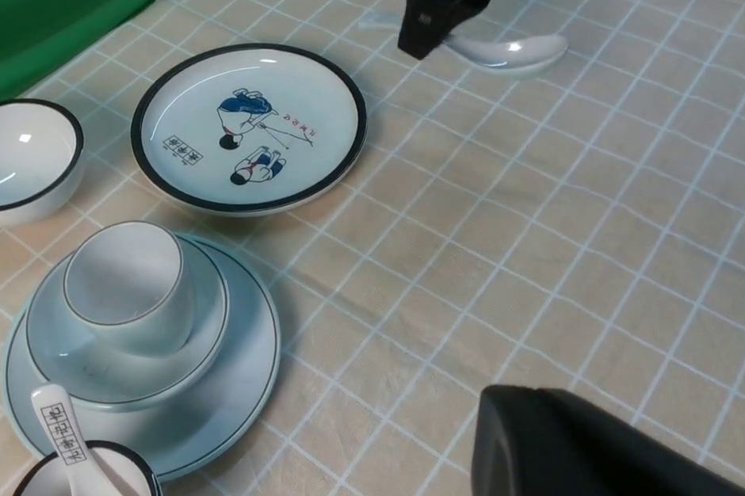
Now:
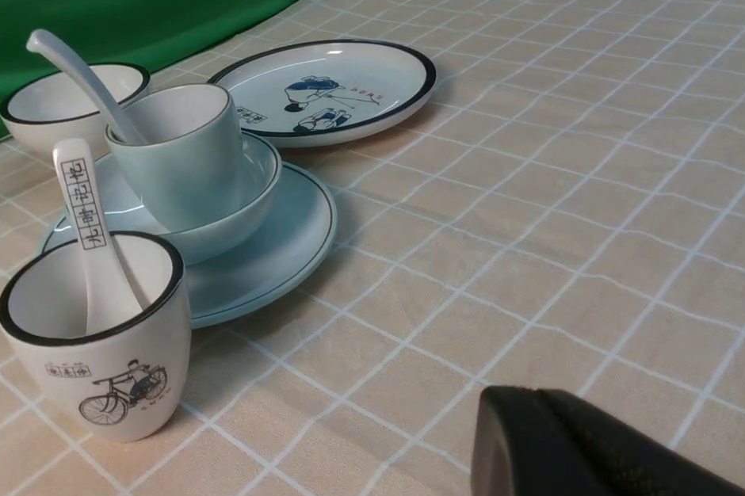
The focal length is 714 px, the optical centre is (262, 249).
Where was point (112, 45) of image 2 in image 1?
[25, 39]
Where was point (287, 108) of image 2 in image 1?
[221, 142]
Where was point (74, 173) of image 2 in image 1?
[54, 415]
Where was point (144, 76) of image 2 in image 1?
[75, 127]
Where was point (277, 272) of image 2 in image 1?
[231, 396]
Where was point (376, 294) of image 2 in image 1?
[316, 419]
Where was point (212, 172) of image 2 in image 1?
[169, 327]
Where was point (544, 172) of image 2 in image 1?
[461, 258]
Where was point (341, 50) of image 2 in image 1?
[275, 59]
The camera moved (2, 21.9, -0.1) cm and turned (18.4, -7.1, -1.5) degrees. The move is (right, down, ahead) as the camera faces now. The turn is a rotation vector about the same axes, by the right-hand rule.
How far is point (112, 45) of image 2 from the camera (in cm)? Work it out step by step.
Same point in image 1: (25, 39)
Lens distortion: small
Without the rotation = (25, 39) rotated by (-18.4, 7.1, 1.5) degrees = (130, 273)
Parallax in y = 273 - 45 = 228 px
Pixels from centre = 273 - 249 = 24 px
Depth = (focal length × move down - pixels from centre × move ahead) / parallax = (714 × 21.9 - 24 × (-0.1)) / 228 = (15636.6 - (-2.4)) / 228 = 15639 / 228 = 68.6 cm
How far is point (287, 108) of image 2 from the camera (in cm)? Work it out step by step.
Same point in image 1: (221, 142)
Lens distortion: small
Without the rotation = (221, 142) rotated by (-18.4, 7.1, 1.5) degrees = (310, 374)
Parallax in y = 374 - 108 = 266 px
Pixels from centre = 374 - 249 = 125 px
Depth = (focal length × move down - pixels from centre × move ahead) / parallax = (714 × 21.9 - 125 × (-0.1)) / 266 = (15636.6 - (-12.5)) / 266 = 15649.1 / 266 = 58.8 cm
